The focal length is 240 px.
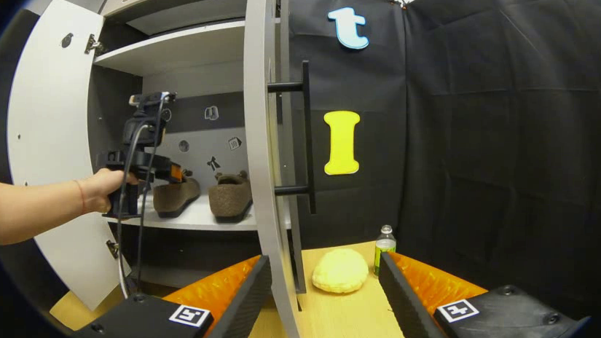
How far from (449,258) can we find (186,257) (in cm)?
99.2

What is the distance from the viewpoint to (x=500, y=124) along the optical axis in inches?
21.17

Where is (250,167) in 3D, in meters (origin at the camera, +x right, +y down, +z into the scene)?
(-0.036, -0.001, 0.163)

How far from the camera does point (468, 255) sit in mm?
682

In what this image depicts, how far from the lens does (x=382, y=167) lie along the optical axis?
1049 mm

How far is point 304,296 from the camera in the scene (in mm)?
658

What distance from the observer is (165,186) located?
1.549 ft

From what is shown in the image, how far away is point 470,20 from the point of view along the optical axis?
0.517 meters

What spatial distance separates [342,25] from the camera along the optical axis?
0.886 meters

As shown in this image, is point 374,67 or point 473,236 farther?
point 374,67

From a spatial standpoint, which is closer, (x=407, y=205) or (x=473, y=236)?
(x=473, y=236)

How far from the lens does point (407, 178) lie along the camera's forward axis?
3.459ft

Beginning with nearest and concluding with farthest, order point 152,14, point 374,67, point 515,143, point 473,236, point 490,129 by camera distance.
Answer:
point 152,14 < point 515,143 < point 490,129 < point 473,236 < point 374,67

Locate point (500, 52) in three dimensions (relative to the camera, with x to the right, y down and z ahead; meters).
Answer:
(0.646, -0.419, 0.451)

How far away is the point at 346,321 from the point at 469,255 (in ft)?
1.819

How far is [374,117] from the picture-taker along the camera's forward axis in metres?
0.993

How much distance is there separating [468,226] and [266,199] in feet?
2.863

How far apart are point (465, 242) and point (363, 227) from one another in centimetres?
50.8

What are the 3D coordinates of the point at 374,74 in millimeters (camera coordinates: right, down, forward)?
(337, -490, 952)

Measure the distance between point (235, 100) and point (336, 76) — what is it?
493 millimetres

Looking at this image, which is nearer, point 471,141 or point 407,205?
point 471,141

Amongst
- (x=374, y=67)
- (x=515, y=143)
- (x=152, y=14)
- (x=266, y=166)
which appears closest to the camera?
(x=266, y=166)

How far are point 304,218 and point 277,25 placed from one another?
88.0cm
